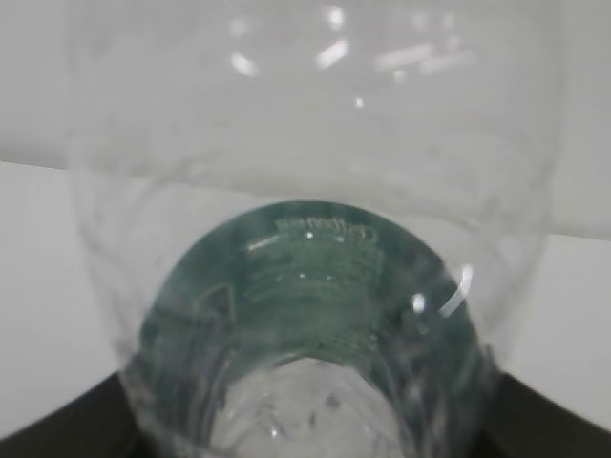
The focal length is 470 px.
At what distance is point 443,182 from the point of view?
0.395 meters

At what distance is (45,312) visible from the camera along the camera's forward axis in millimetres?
266

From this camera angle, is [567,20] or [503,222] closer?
[567,20]

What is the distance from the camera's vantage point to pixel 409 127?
37.6 cm

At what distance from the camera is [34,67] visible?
37.1 centimetres

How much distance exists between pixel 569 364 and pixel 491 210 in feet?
0.515

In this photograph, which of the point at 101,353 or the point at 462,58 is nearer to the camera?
the point at 101,353

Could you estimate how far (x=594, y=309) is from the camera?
0.316 meters

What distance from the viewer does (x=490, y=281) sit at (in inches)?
13.15

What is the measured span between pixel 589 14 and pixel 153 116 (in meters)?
0.327

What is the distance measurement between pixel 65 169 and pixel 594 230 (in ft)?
1.551

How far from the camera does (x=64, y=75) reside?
37.3 cm

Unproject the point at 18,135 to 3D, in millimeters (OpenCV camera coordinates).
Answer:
(-248, -65, 406)

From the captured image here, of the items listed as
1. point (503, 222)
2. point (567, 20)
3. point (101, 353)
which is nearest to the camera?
point (101, 353)

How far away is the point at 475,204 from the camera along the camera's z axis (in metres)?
0.400

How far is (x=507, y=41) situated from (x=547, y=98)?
0.056 m

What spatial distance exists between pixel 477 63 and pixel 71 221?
0.320 meters

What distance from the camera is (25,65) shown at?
1.215ft

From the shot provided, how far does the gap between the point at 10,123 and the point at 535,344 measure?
43.3cm

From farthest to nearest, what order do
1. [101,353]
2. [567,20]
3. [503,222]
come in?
[503,222] > [567,20] > [101,353]

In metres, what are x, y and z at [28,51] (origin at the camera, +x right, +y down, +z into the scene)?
(-0.215, -0.124, 0.364)

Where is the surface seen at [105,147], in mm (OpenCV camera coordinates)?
(-166, -53, 386)
